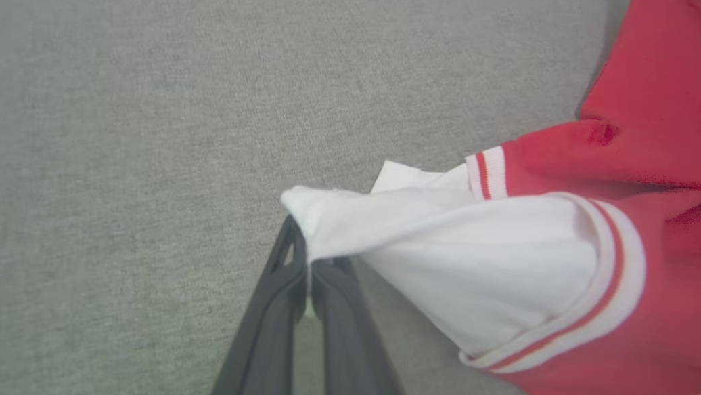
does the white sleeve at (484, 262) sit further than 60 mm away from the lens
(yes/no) Yes
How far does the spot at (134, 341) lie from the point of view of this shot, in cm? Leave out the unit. 12.3
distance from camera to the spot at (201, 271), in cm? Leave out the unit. 13.8
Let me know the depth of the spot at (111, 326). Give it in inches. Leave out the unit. 4.9
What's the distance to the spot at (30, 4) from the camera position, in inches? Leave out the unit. 8.2
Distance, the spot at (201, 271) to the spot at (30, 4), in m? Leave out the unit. 0.247
